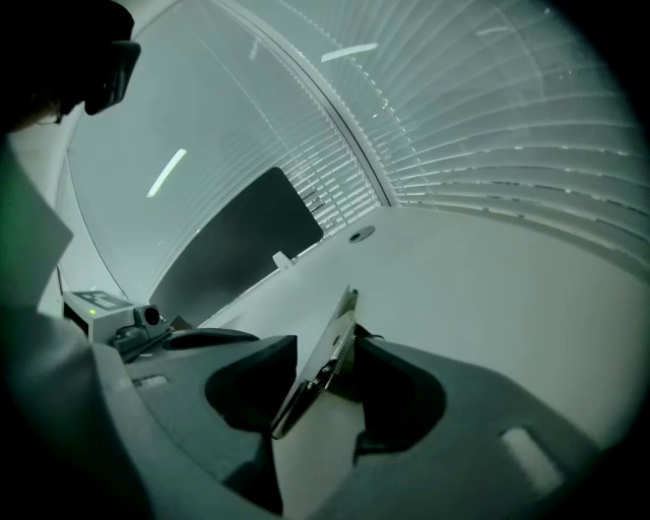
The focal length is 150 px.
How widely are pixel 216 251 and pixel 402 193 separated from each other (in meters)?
0.525

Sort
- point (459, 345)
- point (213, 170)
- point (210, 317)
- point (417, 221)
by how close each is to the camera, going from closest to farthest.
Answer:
point (459, 345) → point (417, 221) → point (213, 170) → point (210, 317)

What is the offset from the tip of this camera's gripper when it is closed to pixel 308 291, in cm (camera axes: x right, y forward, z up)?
(-2.3, 15.8, -0.6)

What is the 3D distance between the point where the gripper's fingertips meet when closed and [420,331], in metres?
0.086

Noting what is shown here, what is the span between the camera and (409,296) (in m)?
0.146

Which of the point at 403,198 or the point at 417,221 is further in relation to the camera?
the point at 403,198

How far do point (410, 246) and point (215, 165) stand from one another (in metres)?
0.504

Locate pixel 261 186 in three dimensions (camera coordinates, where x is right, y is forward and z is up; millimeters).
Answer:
(-160, 353, 180)

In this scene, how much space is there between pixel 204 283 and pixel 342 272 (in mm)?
450

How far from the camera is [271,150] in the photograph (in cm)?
35.1

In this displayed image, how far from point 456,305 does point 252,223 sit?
42.8cm

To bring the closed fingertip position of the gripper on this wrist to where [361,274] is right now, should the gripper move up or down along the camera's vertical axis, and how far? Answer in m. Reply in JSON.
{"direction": "up", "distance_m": 0.028}

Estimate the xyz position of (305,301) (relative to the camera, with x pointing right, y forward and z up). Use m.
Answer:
(-0.033, 0.247, -0.070)

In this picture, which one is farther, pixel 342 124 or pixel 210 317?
pixel 210 317

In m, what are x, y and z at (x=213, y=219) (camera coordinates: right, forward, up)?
(-0.303, 0.363, 0.104)

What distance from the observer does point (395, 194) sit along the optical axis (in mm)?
382

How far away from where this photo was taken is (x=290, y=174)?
1.255 ft

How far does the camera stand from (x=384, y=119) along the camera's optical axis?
241mm

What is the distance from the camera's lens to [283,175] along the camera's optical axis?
35.4 centimetres

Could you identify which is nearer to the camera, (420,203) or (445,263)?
(445,263)

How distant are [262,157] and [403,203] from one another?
38.9cm

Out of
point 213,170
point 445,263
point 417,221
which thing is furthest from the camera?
point 213,170

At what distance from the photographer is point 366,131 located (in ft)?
1.049

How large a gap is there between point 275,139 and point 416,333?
48.5cm

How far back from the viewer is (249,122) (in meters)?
0.310

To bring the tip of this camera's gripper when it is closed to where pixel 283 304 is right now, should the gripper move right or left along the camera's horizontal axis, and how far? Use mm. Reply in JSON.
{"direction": "left", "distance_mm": 69}

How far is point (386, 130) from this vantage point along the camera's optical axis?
260 mm
